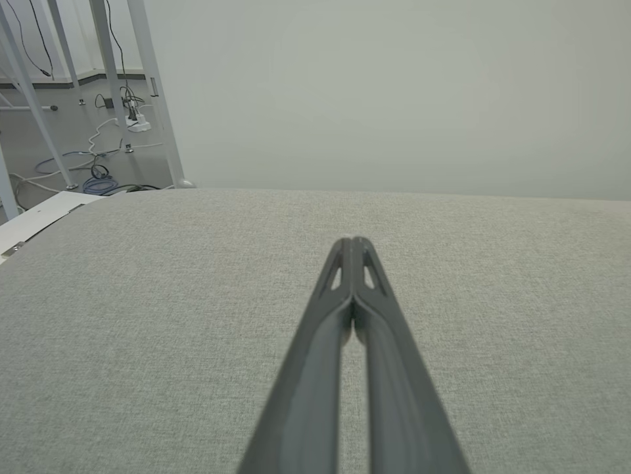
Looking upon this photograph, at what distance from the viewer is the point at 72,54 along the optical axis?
2.133 m

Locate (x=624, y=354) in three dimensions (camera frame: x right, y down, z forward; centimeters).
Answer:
(23.9, 9.2, 22.4)

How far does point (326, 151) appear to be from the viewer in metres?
0.656

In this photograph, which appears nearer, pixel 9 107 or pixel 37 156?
pixel 37 156

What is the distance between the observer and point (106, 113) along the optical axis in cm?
195.1

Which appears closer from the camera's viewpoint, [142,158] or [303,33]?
[303,33]

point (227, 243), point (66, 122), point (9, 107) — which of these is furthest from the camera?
point (9, 107)

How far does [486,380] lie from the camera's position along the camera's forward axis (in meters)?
0.215

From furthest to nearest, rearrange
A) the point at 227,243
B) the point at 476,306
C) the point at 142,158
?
the point at 142,158 → the point at 227,243 → the point at 476,306

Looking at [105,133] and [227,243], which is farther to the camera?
[105,133]

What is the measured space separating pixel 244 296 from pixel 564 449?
0.249m

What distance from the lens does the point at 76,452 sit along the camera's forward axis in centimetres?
19.4

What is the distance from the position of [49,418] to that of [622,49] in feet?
2.856

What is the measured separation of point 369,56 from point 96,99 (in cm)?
229.1

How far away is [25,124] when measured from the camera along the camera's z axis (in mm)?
1836

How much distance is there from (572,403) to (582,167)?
24.58 inches

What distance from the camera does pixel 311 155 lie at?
66.6cm

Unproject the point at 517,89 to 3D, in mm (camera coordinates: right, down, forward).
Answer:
(369, -269, 544)

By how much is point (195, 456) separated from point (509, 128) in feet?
2.255

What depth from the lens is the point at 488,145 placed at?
61.2cm

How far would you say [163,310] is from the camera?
27.5 cm

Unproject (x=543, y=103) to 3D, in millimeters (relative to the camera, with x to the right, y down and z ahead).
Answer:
(427, -250, 552)

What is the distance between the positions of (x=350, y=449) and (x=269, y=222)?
0.806ft
